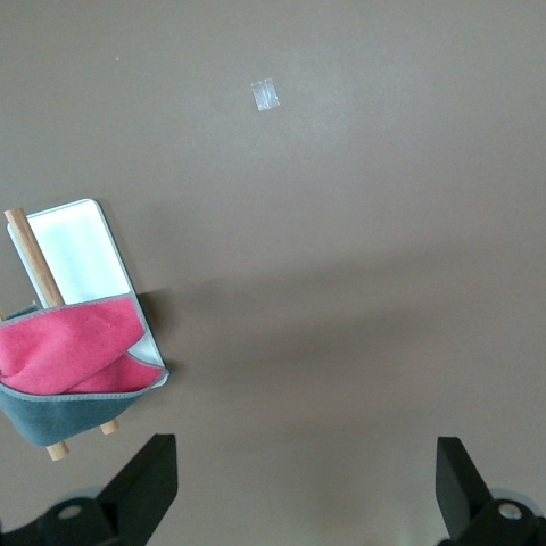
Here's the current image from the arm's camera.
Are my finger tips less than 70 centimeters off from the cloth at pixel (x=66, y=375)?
Yes.

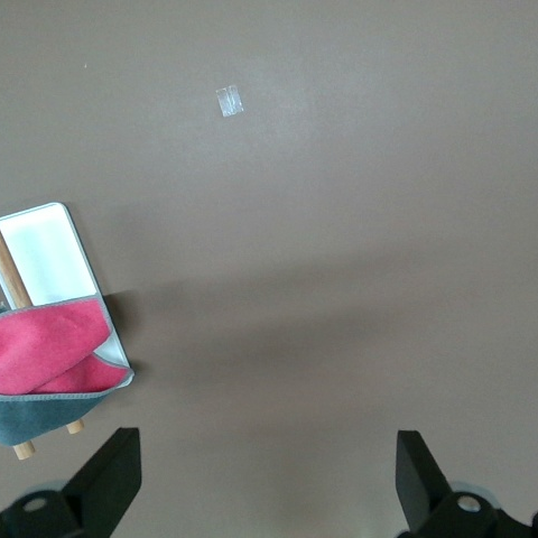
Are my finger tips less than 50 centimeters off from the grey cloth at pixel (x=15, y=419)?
Yes.

